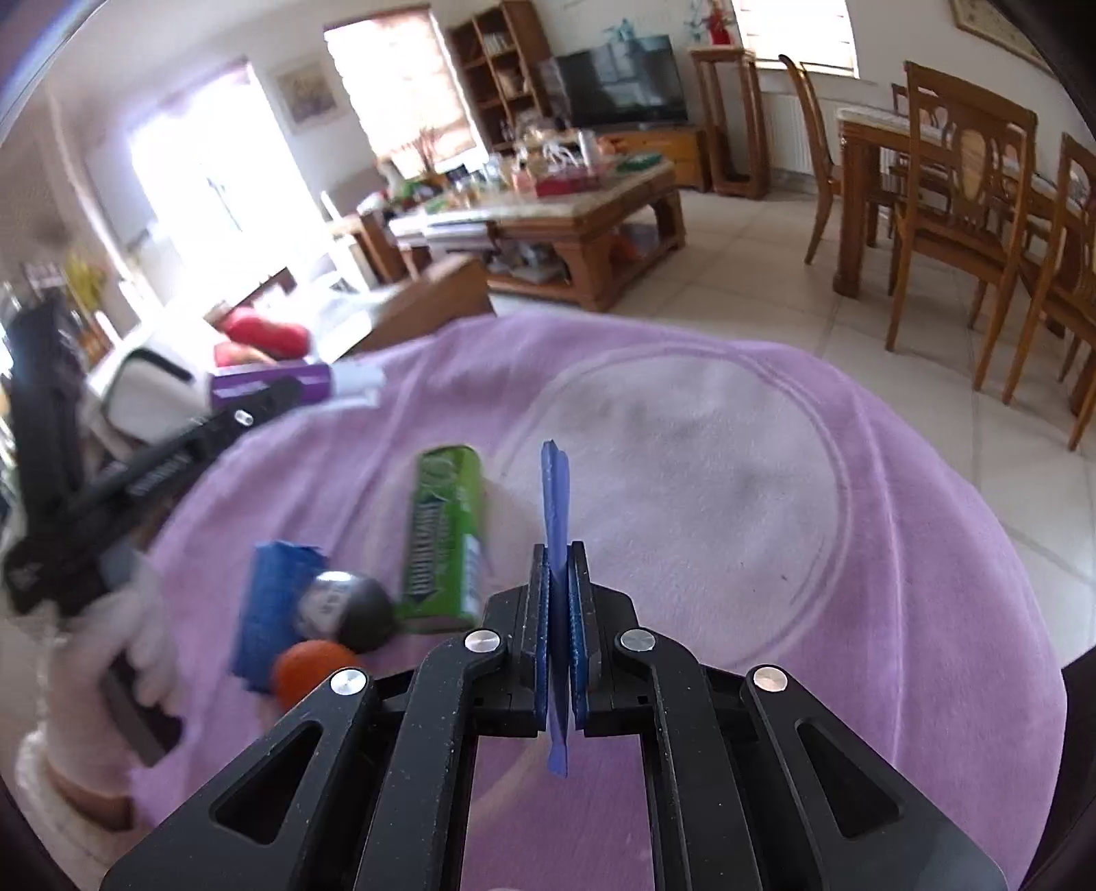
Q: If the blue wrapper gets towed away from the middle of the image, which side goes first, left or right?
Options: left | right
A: left
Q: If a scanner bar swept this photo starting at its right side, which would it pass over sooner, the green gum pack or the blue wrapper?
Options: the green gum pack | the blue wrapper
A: the green gum pack
